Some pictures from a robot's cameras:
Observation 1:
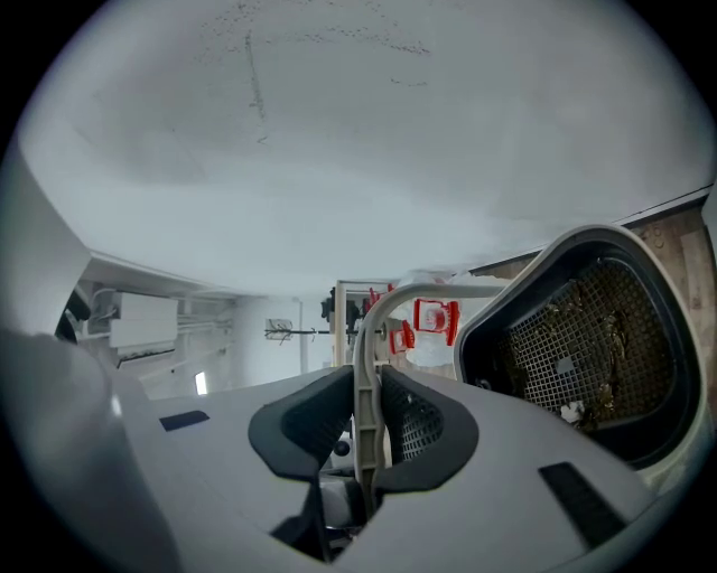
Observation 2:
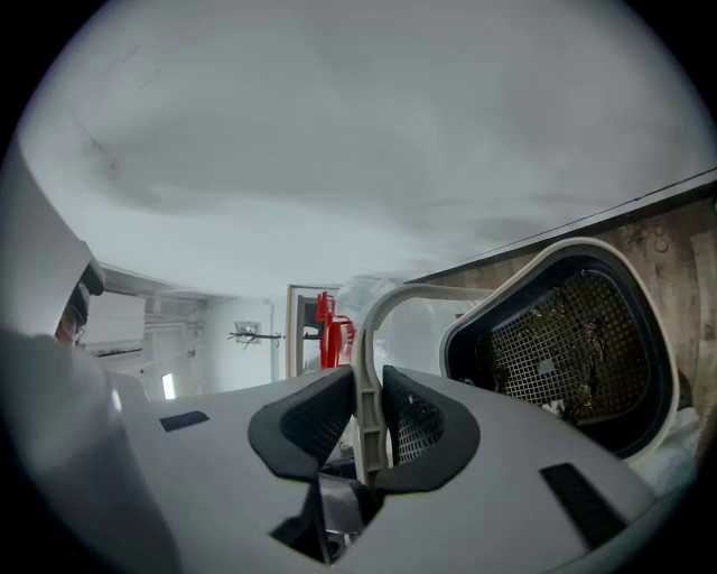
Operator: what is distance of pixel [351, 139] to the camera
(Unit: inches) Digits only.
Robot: 5.5
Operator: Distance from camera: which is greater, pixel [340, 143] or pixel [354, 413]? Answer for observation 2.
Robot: pixel [340, 143]
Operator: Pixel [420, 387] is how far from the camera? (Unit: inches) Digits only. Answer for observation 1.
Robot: 2.9
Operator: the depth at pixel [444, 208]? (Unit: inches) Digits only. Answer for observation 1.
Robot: 12.1
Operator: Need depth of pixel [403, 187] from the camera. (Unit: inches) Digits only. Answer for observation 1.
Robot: 10.2
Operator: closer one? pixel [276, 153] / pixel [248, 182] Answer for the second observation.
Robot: pixel [276, 153]
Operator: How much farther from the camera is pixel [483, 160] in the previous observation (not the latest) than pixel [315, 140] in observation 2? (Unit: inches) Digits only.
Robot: 1.2
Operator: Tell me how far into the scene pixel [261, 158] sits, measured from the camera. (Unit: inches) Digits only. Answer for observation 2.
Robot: 6.3
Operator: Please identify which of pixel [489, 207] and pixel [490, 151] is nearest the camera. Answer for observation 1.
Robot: pixel [490, 151]
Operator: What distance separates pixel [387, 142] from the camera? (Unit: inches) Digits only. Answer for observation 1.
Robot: 6.8
